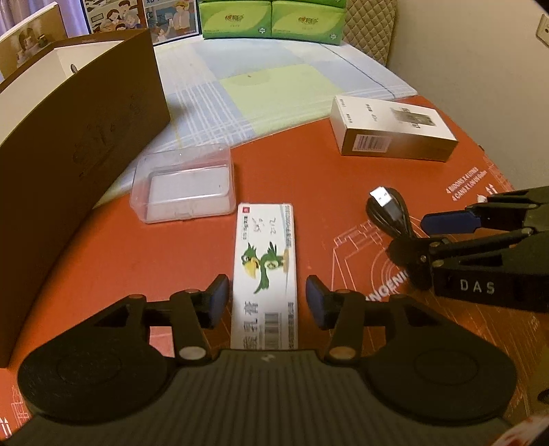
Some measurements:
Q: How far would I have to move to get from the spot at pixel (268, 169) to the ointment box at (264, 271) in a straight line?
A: 11 centimeters
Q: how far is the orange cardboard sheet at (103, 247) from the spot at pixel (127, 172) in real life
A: 8 centimeters
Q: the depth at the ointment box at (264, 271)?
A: 15 centimeters
